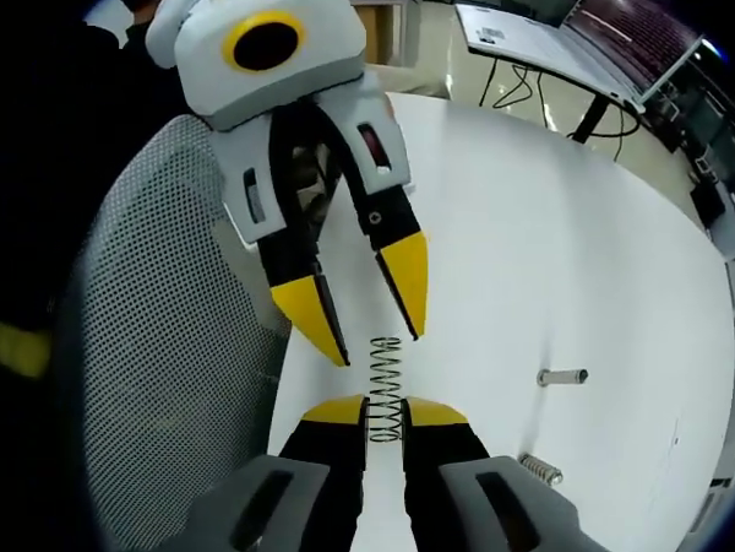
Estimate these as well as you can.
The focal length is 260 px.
### Depth reading at pixel (246, 282)?
20.4 centimetres

### Give an estimate of the distance between pixel (246, 282) and pixel (254, 269).
1.3 centimetres

### Which is at a greater distance from the camera, pixel (420, 206) or pixel (379, 499)?
Pixel (420, 206)

### Find the distance between pixel (254, 269) and the camera.
20.9 centimetres

### How far is pixel (175, 388) from me, looking through this camera?
14.2 centimetres

### Along the viewing direction, how far away is pixel (564, 216)?
24.3 centimetres

